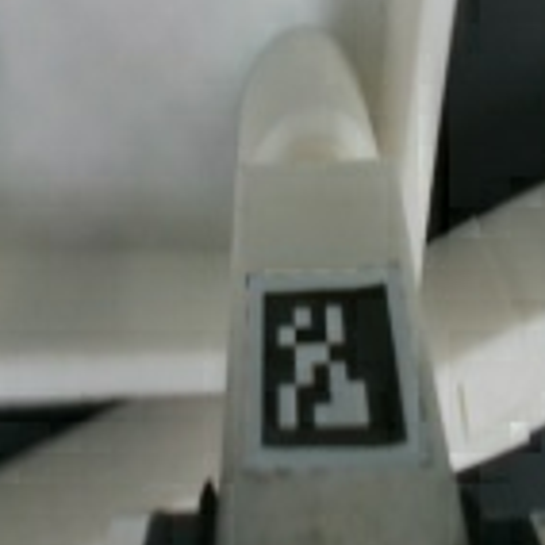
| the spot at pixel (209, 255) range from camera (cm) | 16 |
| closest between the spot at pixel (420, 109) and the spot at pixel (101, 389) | spot at pixel (420, 109) |
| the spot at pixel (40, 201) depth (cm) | 16 |
